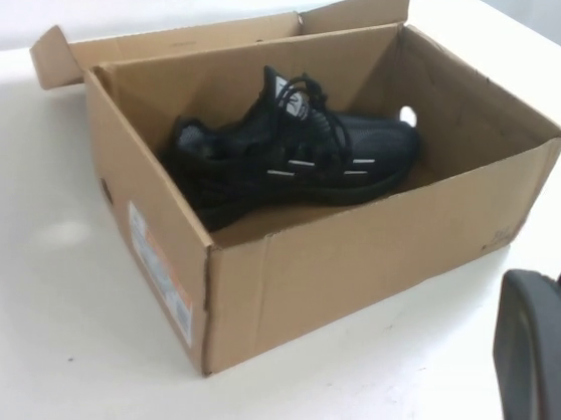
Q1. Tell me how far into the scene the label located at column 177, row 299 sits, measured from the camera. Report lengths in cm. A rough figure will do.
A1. 41cm

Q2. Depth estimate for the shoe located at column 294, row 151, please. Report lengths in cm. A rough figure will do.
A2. 50cm

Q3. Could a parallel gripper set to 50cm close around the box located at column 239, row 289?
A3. yes

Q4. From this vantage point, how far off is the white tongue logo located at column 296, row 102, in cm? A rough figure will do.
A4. 48cm

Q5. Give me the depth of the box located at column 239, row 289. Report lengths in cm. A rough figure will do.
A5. 37cm

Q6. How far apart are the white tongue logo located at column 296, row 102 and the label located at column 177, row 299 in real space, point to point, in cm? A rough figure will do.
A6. 18cm

